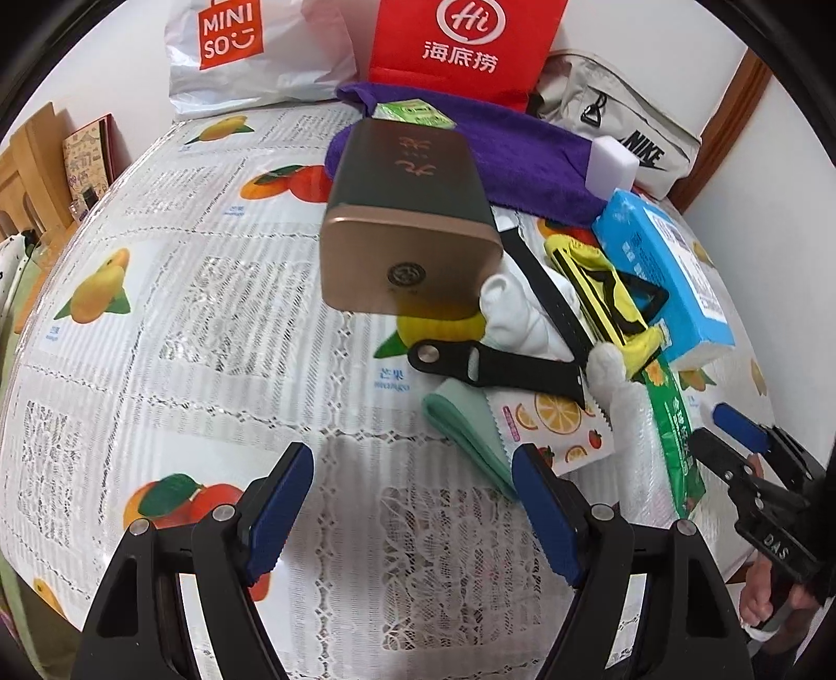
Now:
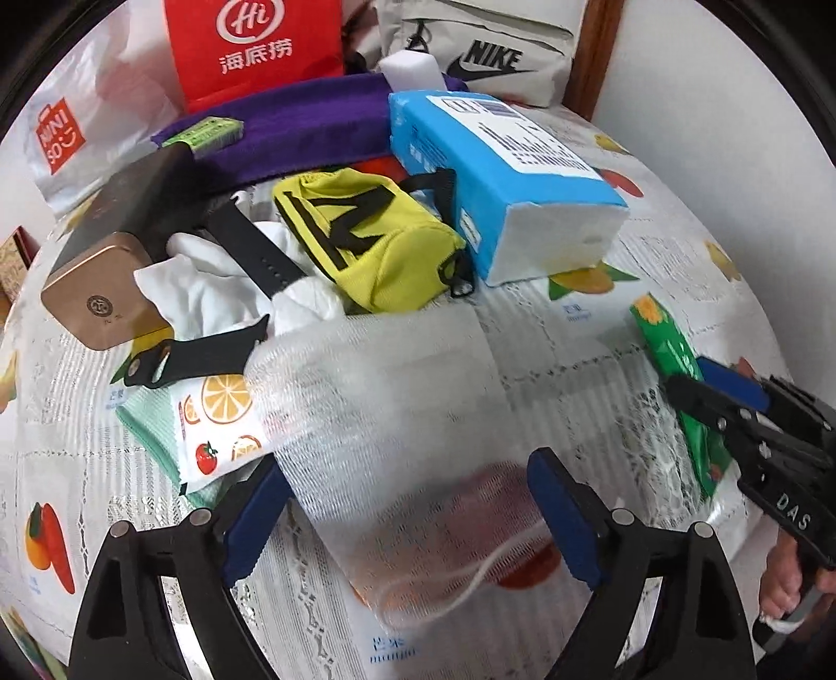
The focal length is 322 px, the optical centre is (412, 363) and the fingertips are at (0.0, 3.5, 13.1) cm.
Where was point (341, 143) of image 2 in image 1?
[571, 207]
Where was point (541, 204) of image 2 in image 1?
[711, 342]
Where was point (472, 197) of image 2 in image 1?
[673, 316]
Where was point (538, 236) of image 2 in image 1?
[697, 355]
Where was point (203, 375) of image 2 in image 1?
[533, 389]
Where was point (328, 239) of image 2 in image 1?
[609, 313]
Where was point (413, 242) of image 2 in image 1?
[656, 341]
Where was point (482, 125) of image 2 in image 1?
[681, 260]
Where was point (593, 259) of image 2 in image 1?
[701, 367]
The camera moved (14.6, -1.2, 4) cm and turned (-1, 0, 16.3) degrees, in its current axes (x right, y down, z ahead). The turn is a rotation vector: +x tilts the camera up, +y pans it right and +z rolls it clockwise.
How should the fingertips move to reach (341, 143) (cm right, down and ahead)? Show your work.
Match in image 1: (571, 207)
Lens distortion: too large to triangulate
Depth: about 19.3 cm
Right of the camera: about -5.2 cm
Down from the camera: about -16.3 cm
Offset = (right, down, depth) - fingertips = (-5.2, -16.3, 19.3) - (0.0, 3.5, 13.1) = (-5.2, -19.8, 6.2) cm
Would closing now pinch that exact spot? no
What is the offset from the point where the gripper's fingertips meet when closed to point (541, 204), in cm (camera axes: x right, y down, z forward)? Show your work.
Match in image 1: (711, 342)
Lens distortion: too large to triangulate
Depth: about 11.4 cm
Right of the camera: about 5.3 cm
Down from the camera: about -6.6 cm
Offset = (right, down, depth) - fingertips = (5.3, -6.6, 11.4) - (0.0, 3.5, 13.1) = (5.3, -10.1, -1.7) cm
Would closing now pinch that exact spot? no
